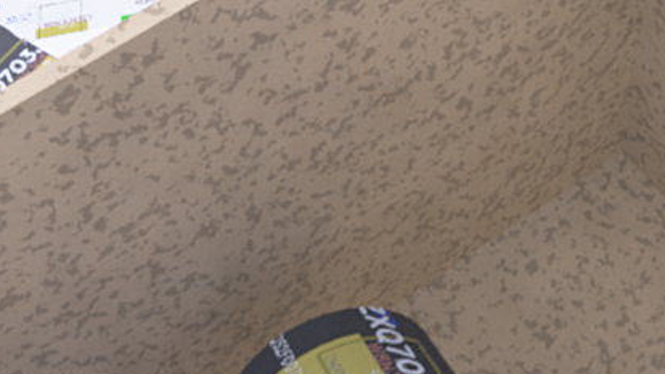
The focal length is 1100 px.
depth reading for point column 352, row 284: 40.9 centimeters.
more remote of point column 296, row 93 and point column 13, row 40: Point column 13, row 40.
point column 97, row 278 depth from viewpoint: 31.5 centimeters.
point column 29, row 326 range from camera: 31.5 centimeters.
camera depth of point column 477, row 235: 44.0 centimeters.
